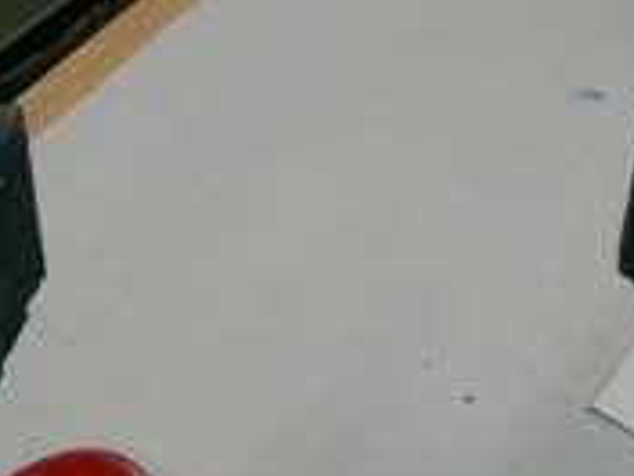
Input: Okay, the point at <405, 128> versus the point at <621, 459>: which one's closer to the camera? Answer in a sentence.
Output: Of the point at <621, 459> and the point at <405, 128>, the one nearer the lens is the point at <621, 459>.
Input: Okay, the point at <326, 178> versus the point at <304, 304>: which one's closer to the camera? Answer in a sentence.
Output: Of the point at <304, 304> and the point at <326, 178>, the one nearer the lens is the point at <304, 304>.
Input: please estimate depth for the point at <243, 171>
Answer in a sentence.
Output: From the lens, the point at <243, 171> is about 34.7 cm away.
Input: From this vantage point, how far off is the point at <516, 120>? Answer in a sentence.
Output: The camera is separated from the point at <516, 120> by 31.0 cm.
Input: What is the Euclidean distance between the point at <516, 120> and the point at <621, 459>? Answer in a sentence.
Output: Taking depth into account, the point at <516, 120> and the point at <621, 459> are 14.5 cm apart.
